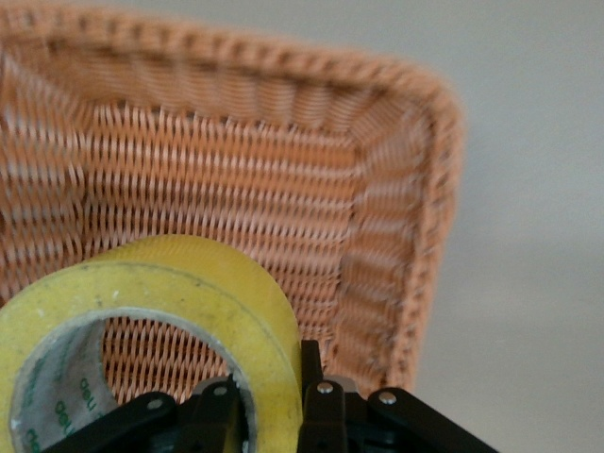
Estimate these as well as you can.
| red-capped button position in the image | no red-capped button visible |
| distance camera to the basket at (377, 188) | 21.5 centimetres |
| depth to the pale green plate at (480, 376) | pale green plate not found |
